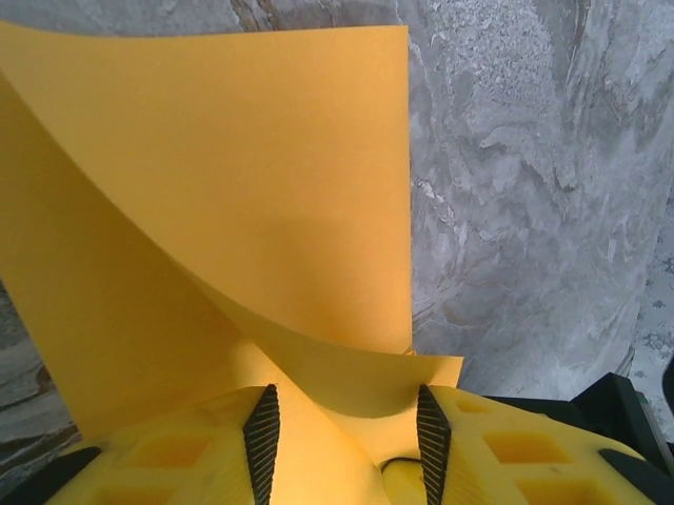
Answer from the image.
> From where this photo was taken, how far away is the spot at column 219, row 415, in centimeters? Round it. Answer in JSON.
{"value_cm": 7}
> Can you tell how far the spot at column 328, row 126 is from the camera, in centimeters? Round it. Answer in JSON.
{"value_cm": 9}
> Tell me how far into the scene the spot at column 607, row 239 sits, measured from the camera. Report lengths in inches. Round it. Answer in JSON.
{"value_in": 13}
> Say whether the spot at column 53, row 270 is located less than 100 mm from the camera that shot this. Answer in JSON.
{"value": true}
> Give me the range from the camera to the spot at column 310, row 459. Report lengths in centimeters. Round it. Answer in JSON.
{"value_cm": 12}
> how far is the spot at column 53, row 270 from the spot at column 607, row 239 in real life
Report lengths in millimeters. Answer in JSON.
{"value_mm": 362}
